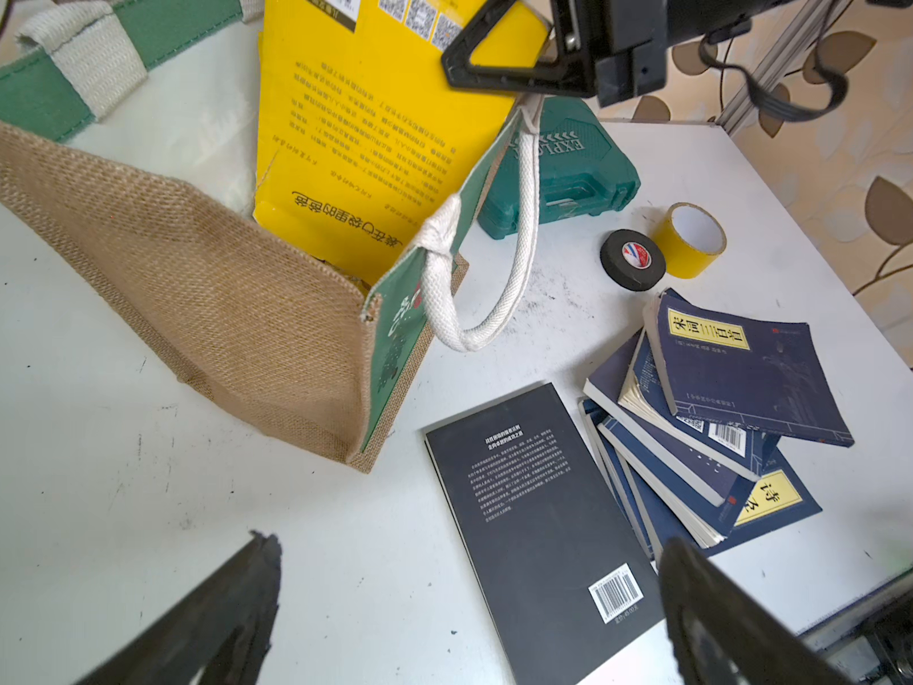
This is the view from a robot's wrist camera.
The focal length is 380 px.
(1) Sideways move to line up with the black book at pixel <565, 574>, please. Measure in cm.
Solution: 8.0cm right
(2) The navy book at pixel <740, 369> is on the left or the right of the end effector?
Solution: right
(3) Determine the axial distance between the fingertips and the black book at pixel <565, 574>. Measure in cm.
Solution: about 14.3cm
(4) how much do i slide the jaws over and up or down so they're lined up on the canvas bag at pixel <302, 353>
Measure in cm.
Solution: 7.6cm left; 0.5cm up
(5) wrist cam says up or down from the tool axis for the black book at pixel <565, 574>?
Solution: down
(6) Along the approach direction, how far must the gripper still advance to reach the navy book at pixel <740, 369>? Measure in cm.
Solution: about 27.1cm
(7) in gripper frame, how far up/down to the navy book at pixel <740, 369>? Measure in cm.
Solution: 11.0cm down
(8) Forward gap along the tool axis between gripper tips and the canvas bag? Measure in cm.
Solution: about 9.1cm
